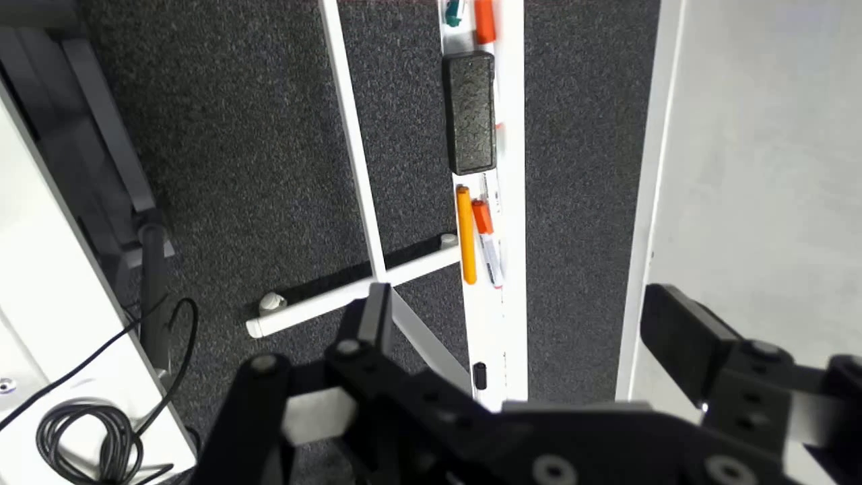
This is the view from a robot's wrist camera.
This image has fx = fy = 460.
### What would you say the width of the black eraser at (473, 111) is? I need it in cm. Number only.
5

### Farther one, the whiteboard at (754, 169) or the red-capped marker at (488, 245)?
red-capped marker

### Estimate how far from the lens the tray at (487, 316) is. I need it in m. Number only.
0.67

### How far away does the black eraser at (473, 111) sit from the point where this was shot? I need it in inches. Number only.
19

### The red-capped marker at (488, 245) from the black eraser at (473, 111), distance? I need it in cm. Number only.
19

